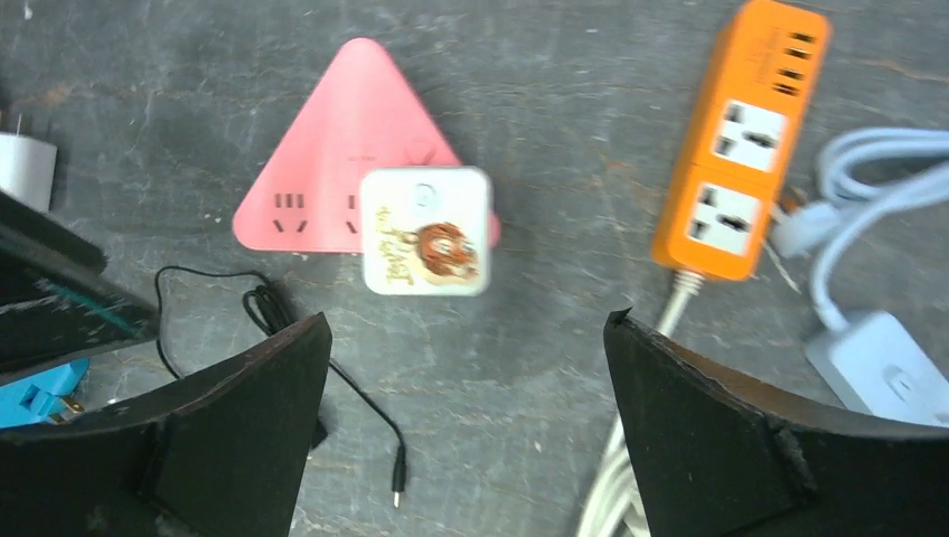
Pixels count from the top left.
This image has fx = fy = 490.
Query: Seen from the camera, in which direction would pushing the white charger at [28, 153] sideways first bring it nearer to the pink triangular power strip at [364, 129]: right or left?
Result: right
Query: After flipping this image so left swaps with right, is the orange power strip at [759, 83] on the left or right?
Result: left
Query: If the camera were level and pointing due north, would the orange power strip at [759, 83] be toward the east or west?
Result: east
Query: Reading the image from its right edge, does the pink triangular power strip at [364, 129] come later than the white charger?
Result: no
